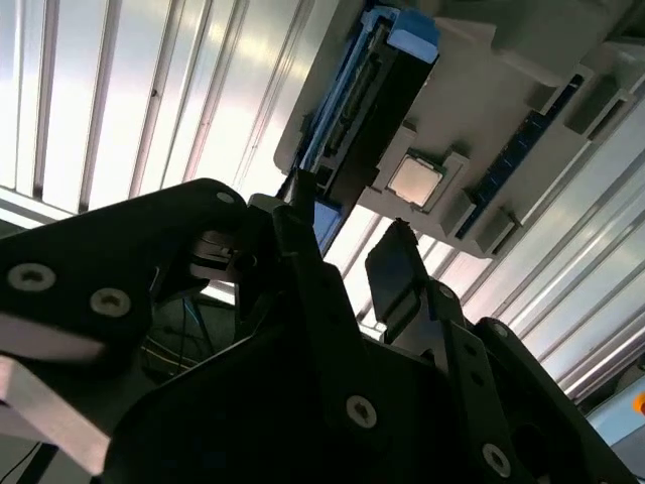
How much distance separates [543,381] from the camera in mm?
99

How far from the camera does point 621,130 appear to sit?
0.298 m

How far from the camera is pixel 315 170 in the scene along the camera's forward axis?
0.163 metres

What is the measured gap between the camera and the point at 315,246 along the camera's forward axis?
104mm

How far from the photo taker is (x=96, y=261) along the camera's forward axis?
7.2 centimetres

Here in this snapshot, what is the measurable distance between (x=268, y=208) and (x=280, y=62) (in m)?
0.206

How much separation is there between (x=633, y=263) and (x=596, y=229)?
0.186ft

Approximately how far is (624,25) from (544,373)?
268 mm

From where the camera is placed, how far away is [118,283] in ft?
0.227

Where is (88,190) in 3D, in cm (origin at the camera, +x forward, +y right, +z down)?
(35.0, -20.5, -4.4)

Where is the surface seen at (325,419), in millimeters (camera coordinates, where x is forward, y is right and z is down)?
(60, 1, 27)

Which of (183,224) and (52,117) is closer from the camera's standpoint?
(183,224)

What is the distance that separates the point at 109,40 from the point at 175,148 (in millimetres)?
87

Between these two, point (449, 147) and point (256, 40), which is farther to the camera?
point (449, 147)

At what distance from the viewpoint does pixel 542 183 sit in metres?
0.315

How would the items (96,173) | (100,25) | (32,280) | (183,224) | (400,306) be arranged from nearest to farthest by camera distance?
(32,280)
(183,224)
(400,306)
(100,25)
(96,173)

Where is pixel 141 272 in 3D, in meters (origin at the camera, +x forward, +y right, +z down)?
(0.074, -0.033, 0.006)

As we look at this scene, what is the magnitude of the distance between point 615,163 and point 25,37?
0.454 metres

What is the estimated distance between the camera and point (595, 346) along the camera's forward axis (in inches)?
16.25

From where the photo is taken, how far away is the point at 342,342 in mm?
76

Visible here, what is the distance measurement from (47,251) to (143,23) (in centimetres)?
27.0

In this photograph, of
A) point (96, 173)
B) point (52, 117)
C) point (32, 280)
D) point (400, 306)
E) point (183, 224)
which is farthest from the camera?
point (96, 173)
